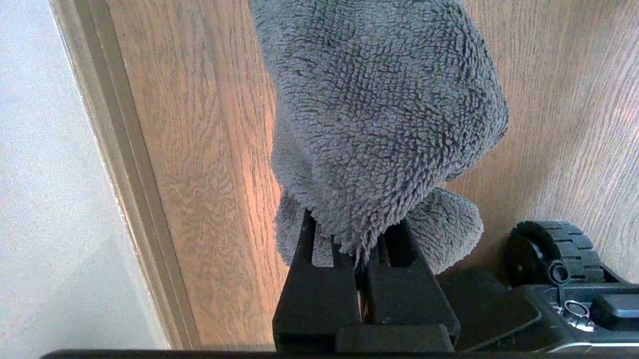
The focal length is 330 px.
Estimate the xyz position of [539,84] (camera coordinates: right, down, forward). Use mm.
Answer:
(302, -138, 446)

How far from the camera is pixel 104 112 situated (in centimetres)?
40.7

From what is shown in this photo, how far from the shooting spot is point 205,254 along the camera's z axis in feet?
1.92

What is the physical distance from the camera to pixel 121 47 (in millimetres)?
429

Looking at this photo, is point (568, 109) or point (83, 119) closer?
point (83, 119)

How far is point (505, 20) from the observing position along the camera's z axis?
41.1 centimetres

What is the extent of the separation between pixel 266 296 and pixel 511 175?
1.572ft

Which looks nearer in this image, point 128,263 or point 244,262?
point 128,263

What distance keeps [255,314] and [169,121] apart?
399 millimetres

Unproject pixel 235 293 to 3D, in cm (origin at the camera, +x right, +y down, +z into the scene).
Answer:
(-16.4, 21.0, 62.2)

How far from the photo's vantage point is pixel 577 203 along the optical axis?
528 mm

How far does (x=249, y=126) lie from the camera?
48.0cm

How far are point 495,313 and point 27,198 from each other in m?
0.51

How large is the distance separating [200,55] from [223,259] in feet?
1.14

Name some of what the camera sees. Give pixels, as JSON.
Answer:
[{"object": "cloth", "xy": [379, 99]}]

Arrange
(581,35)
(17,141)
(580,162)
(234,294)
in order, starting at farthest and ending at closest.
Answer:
(234,294) > (580,162) > (581,35) > (17,141)

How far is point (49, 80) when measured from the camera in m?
0.34

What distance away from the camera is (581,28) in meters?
0.41
